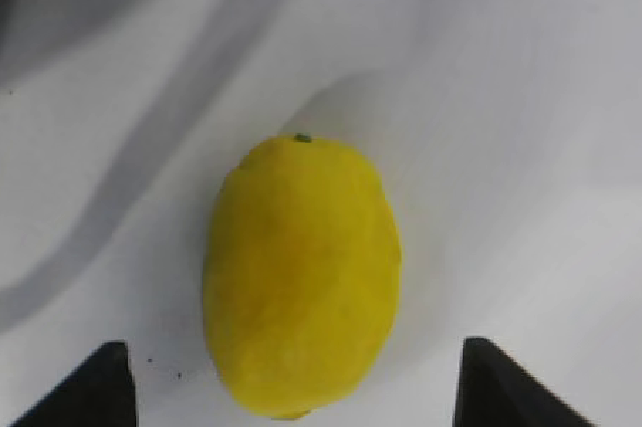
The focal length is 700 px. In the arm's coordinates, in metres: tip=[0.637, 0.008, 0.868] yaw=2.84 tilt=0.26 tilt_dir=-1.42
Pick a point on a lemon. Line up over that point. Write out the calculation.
Lemon: pixel (301, 275)
Where the gripper would land: (308, 315)
Offset right in the picture ≈ -0.001 m
Offset up in the picture ≈ 0.009 m
Picture right, in the arm's axes = (cos(yaw), sin(yaw)) = (cos(2.84), sin(2.84)) = (-0.955, 0.297)
Picture up, in the arm's axes = (-sin(yaw), cos(yaw)) = (-0.297, -0.955)
Move = offset right × picture right + offset up × picture up = -0.001 × (-0.955, 0.297) + 0.009 × (-0.297, -0.955) = (-0.002, -0.009) m
Target = tip + move = (0.637, 0.008) + (-0.002, -0.009) = (0.635, -0.001) m
Distance to move = √((-0.002)² + (-0.009)²) = 0.009 m
Lined up already (within 0.02 m)? 0.009 < 0.02, so yes
